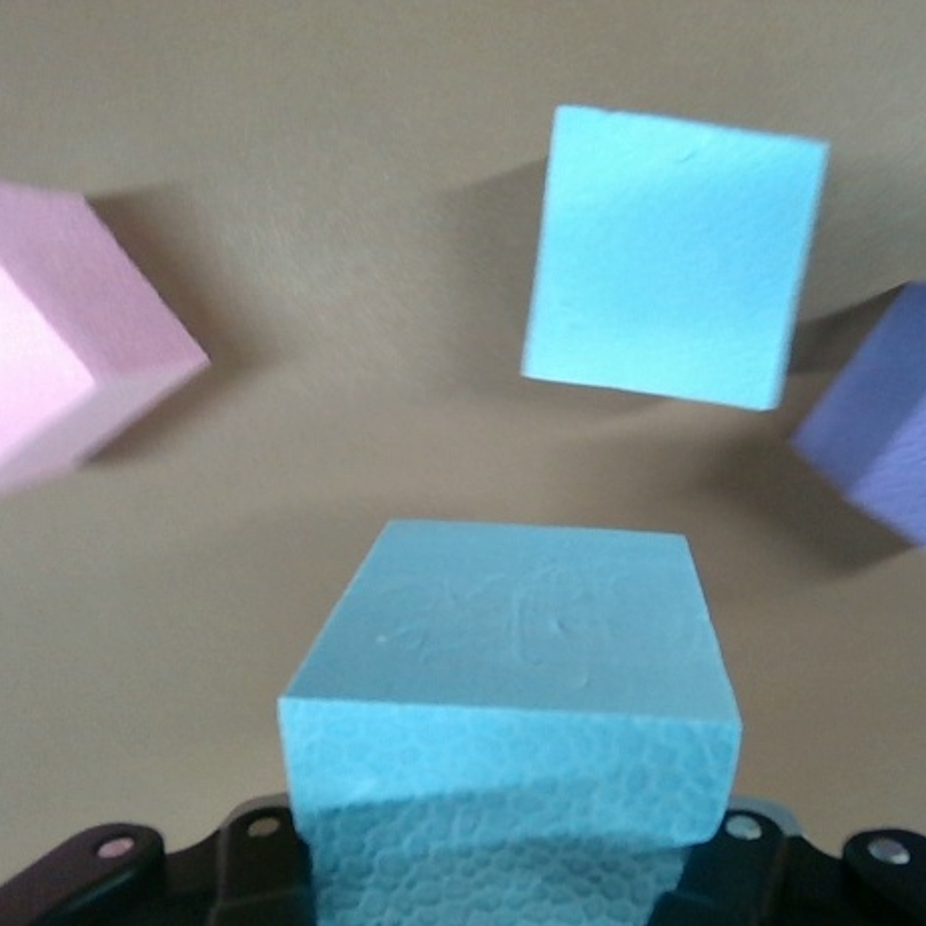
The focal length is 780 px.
To widen the gap between the pink cube at column 55, row 345 and the light blue block at column 678, row 221 by nudging only the light blue block at column 678, row 221, which side of the light blue block at column 678, row 221 do you touch, left or right, in the camera's view? left
If you trim the photo inward from its left edge, which gets cut off first, the light blue block at column 678, row 221 or the pink cube at column 55, row 345? the pink cube
